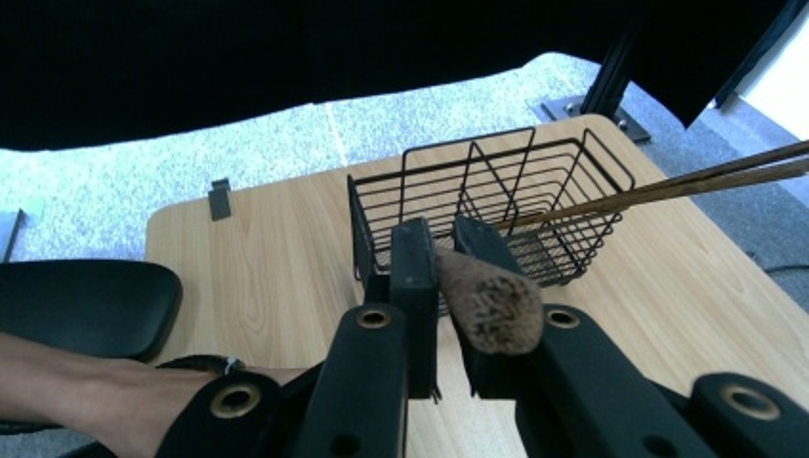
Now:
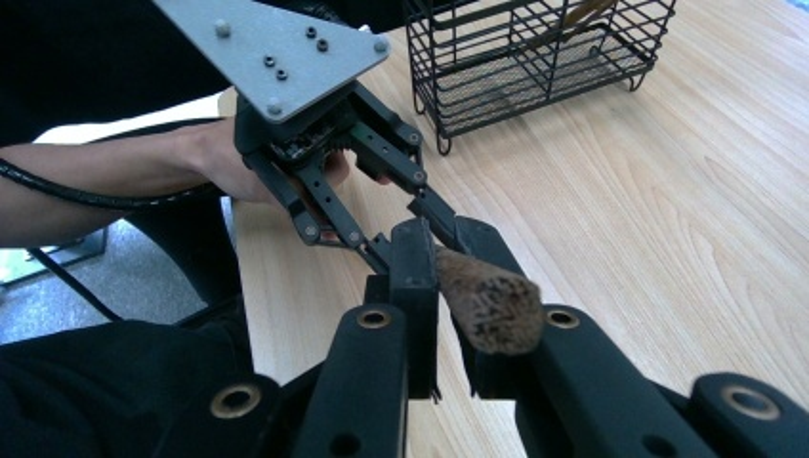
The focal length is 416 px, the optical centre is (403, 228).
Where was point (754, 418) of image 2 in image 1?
on the gripper
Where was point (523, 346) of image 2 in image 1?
on the gripper
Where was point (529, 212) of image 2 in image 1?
[453, 422]
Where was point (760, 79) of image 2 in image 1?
[671, 289]
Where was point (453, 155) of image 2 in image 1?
hidden
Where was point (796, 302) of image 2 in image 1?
out of view
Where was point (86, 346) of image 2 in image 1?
out of view
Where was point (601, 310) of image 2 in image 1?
out of view
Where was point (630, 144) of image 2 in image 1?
hidden
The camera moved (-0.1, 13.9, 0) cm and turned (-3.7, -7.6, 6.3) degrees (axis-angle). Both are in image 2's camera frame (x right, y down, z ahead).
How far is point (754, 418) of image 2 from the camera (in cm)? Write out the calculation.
In image 1: it moves with the camera, so can't triangulate
Estimated depth ≈ 5.2 cm
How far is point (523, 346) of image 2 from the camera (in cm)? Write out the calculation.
In image 1: it moves with the camera, so can't triangulate
Estimated depth ≈ 6.7 cm
